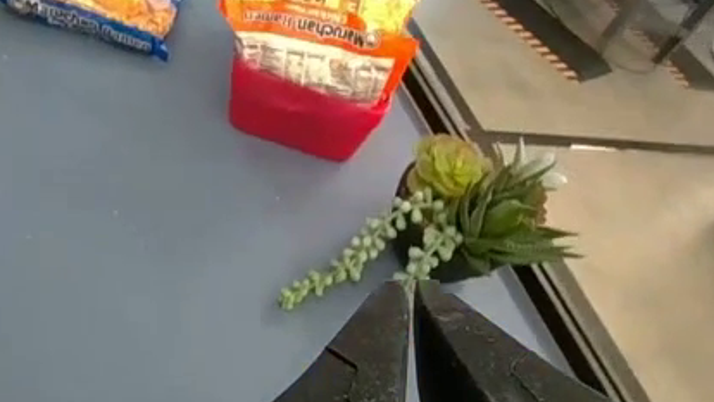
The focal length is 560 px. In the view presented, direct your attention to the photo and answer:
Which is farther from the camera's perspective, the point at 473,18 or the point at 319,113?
the point at 473,18

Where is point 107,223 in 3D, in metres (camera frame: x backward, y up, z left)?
(-0.363, -0.015, 0.160)

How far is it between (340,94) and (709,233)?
2.429 meters

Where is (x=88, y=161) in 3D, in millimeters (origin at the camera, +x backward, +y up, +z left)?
(-389, 27, 184)

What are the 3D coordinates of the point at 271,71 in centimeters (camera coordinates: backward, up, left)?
(-41.6, 9.4, 6.2)

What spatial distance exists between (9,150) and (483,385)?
0.394m

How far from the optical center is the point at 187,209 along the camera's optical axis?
393mm

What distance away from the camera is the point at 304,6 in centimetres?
40.3

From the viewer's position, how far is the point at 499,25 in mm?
2945

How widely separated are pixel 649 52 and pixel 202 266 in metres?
3.747

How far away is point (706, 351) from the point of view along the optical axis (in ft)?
5.996

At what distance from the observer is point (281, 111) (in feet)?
1.448

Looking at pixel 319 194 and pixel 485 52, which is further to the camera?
pixel 485 52

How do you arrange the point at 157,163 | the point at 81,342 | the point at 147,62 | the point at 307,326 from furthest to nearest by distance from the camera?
1. the point at 147,62
2. the point at 157,163
3. the point at 307,326
4. the point at 81,342

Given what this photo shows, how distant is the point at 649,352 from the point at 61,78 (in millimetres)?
1815

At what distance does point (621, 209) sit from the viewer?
86.80 inches

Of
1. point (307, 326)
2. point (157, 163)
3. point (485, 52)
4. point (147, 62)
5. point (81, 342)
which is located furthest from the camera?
point (485, 52)

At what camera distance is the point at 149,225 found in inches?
14.71

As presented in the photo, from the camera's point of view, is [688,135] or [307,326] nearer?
[307,326]

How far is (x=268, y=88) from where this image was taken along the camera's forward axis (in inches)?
16.78

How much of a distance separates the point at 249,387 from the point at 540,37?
307.2 cm

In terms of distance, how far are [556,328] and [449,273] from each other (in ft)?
0.369

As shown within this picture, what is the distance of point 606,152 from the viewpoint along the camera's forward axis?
2462mm
